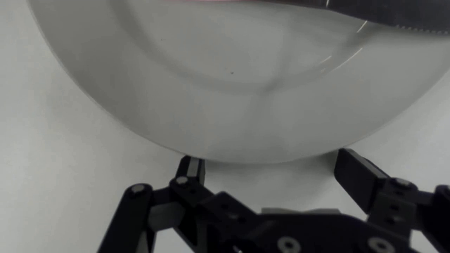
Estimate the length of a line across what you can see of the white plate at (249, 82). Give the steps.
True size ~ 20.4 cm
Opposite edges: (73, 78), (431, 86)
Size in the image = sqrt((431 - 73)**2 + (86 - 78)**2) = 358 px
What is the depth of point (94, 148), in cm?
16.5
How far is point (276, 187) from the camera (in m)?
0.161
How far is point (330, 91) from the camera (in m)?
0.145
